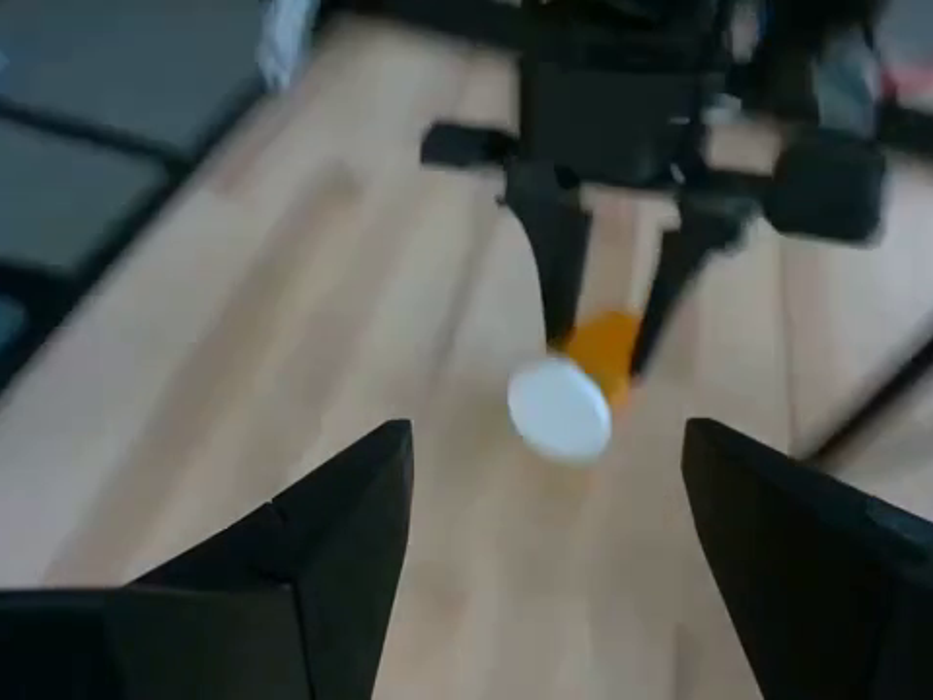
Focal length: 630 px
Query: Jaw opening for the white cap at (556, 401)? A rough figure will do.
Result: 5 centimeters
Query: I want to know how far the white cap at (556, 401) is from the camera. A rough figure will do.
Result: 26 centimeters
